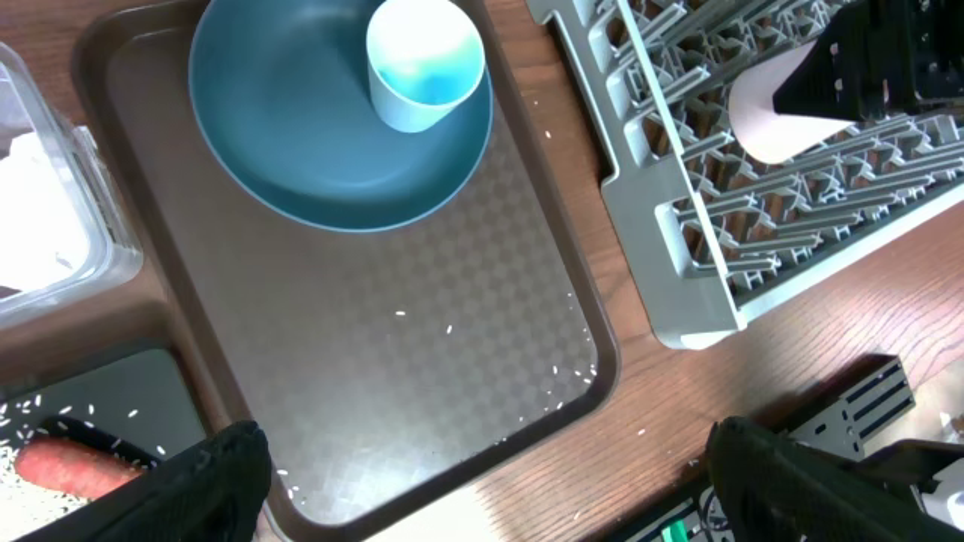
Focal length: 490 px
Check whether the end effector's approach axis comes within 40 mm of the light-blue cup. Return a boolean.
false
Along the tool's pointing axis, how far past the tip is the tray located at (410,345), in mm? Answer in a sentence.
That'd be 249 mm.
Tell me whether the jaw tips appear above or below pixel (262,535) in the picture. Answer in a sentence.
The jaw tips appear above pixel (262,535) in the picture.
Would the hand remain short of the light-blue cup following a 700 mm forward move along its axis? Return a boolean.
false
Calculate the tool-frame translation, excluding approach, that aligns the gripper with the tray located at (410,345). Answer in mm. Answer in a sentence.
It's 59 mm to the left and 149 mm down.
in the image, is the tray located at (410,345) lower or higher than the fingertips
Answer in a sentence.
The tray located at (410,345) is higher in the image.
